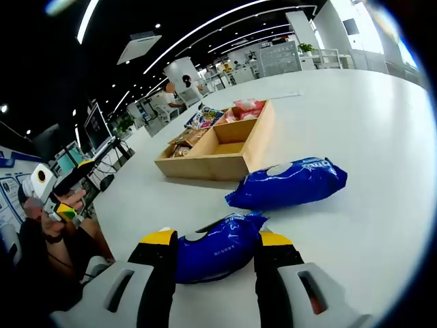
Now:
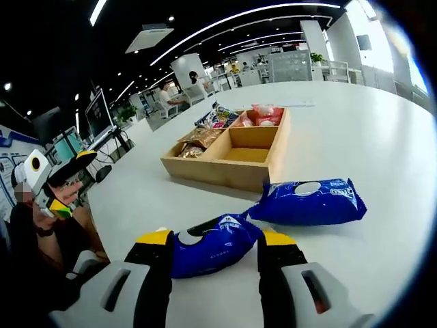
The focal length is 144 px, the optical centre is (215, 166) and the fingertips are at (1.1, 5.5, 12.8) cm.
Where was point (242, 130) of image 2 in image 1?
[225, 126]
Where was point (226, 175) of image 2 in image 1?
[210, 169]
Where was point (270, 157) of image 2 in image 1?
[246, 147]
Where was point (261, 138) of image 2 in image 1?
[243, 131]
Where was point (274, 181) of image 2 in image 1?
[254, 169]
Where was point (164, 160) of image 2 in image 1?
[157, 162]
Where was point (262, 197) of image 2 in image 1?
[239, 184]
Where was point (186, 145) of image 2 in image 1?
[176, 146]
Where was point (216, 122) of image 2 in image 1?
[203, 122]
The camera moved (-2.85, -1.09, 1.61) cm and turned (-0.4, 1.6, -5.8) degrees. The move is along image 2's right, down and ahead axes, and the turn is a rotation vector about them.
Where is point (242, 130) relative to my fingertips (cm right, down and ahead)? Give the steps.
In image 1: (225, 126)
Lens distortion: small
With the camera's turn undone = (225, 126) rotated by (0.4, -1.6, 5.8) degrees = (225, 126)
Parallax in x = 225 - 242 = -17 px
Pixels from centre = 225 - 215 = 10 px
Depth = (focal length · move right - pixels from centre · move ahead) / parallax = (144 · (-2.85) - 10 · 1.61) / (-17) = (-410.4 - 16.1) / (-17) = -426.5 / (-17) = 25.1 cm
Right of the camera ≈ 4.9 cm
Down from the camera ≈ -6.5 cm
From the fingertips = (right, down, depth) - fingertips = (4.9, -6.5, 25.1) - (1.1, 5.5, 12.8) = (3.8, -12.0, 12.3) cm
Between the fingers? no
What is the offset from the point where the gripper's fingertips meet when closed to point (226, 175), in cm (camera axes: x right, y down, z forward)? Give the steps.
In image 1: (210, 169)
Lens distortion: small
With the camera's turn undone = (210, 169) rotated by (0.4, -1.6, 5.8) degrees = (206, 167)
Parallax in x = 206 - 226 = -20 px
Pixels from centre = 206 - 215 = -9 px
Depth = (focal length · move right - pixels from centre · move ahead) / parallax = (144 · (-2.85) - (-9) · 1.61) / (-20) = (-410.4 - (-14.49)) / (-20) = -395.91 / (-20) = 19.8 cm
Right of the camera = (x - centre x) · depth / focal length = (226 - 215) · 19.8 / 144 = 1.5 cm
Down from the camera = (y - centre y) · depth / focal length = (175 - 166) · 19.8 / 144 = 1.2 cm
From the fingertips = (right, down, depth) - fingertips = (1.5, 1.2, 19.8) - (1.1, 5.5, 12.8) = (0.4, -4.3, 7.0) cm
Between the fingers? no
